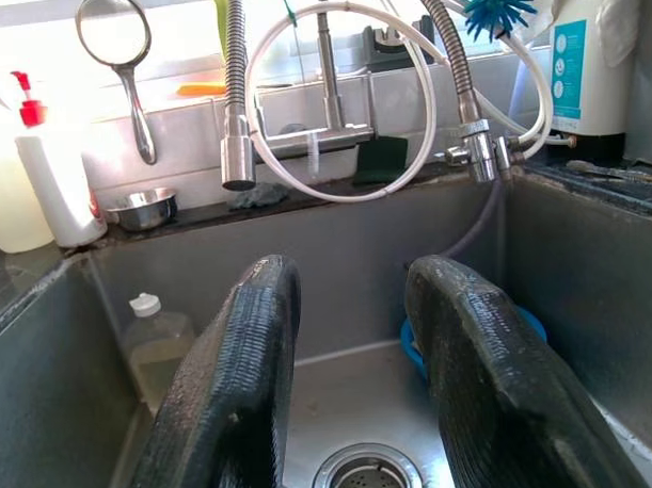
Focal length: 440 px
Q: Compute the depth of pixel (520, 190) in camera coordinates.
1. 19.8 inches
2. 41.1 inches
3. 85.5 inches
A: 1. 19.8 inches
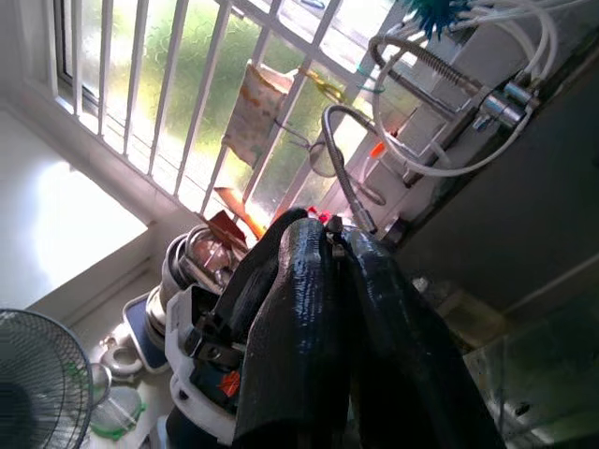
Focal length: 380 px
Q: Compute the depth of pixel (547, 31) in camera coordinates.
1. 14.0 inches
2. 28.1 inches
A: 1. 14.0 inches
